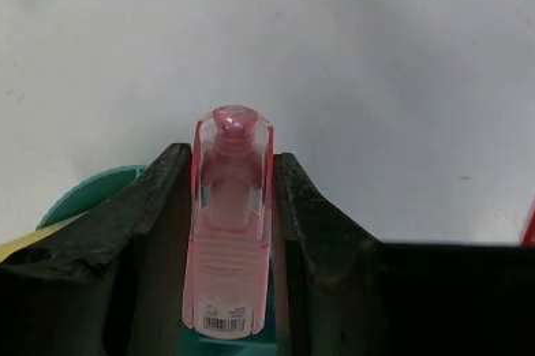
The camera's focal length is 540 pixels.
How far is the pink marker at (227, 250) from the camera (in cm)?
14.8
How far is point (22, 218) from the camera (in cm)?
38.5
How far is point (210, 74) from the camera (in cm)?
34.7
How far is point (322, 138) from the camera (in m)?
0.314
